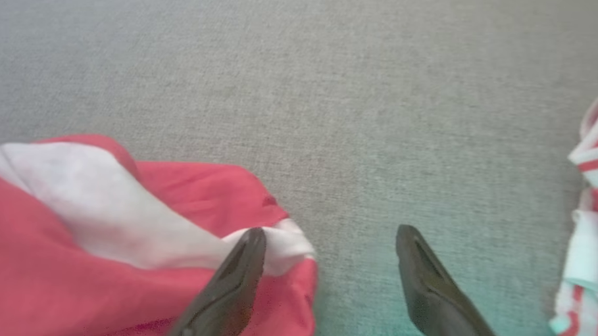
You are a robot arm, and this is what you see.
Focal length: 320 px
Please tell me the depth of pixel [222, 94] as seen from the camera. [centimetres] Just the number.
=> 18.6
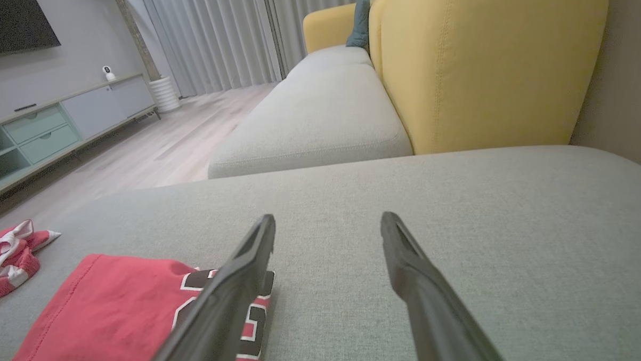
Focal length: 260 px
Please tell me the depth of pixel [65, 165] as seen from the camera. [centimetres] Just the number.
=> 220.9
